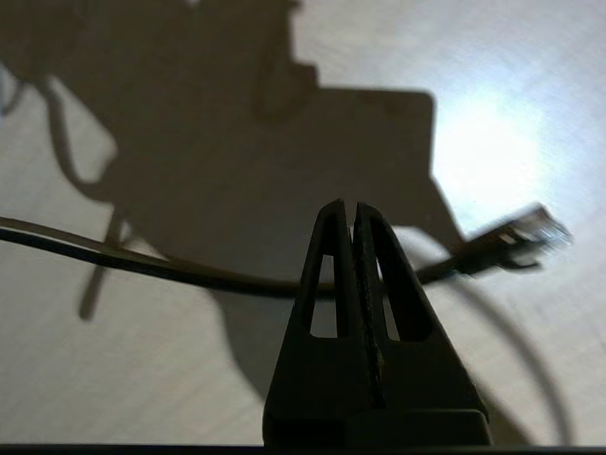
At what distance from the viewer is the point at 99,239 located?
0.668ft

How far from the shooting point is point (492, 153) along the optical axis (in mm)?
161

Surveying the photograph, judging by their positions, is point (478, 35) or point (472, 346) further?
point (472, 346)

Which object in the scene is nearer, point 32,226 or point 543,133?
point 543,133

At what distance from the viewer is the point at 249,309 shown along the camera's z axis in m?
0.204

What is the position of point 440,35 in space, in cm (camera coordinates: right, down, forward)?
(5.1, -7.1, 15.0)

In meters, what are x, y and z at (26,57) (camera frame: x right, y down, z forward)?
(-0.116, -0.071, 0.175)

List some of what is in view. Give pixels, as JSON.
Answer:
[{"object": "black ethernet cable", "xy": [99, 256]}]

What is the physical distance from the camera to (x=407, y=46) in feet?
0.501

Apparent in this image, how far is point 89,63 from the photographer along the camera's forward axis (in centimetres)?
17.3

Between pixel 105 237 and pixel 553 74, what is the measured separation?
8.05 inches

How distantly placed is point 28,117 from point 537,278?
235mm

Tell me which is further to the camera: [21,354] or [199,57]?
[21,354]

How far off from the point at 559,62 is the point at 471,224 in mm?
67

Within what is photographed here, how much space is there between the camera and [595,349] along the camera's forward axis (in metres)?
0.173

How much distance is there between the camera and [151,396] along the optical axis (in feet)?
0.766

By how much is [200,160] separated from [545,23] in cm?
14.3

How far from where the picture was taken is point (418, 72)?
0.155 metres
